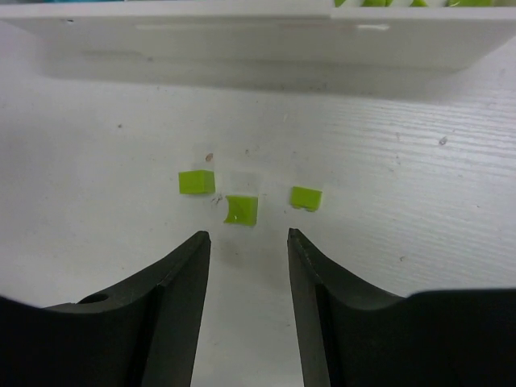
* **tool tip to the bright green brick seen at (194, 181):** 54 millimeters.
